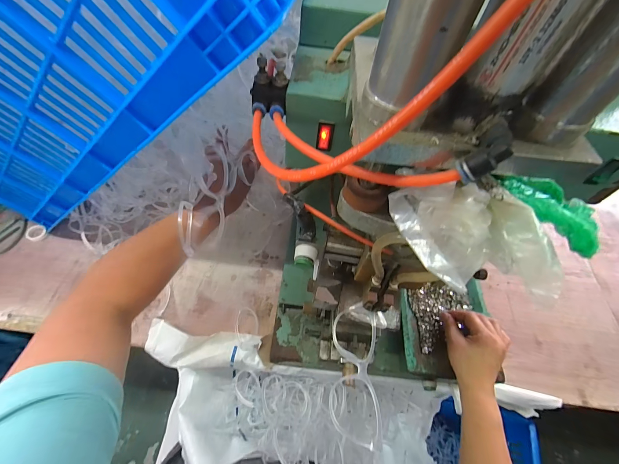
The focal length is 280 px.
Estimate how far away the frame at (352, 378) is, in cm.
30.3
